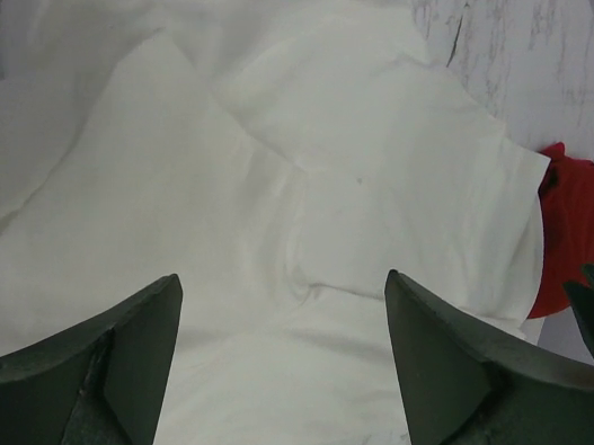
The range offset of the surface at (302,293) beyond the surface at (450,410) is 8.9 in.
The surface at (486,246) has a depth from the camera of 20.6 in.
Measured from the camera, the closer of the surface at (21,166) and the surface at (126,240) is the surface at (21,166).
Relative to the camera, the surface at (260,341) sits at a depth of 11.8 in.
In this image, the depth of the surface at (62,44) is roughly 7.3 in.
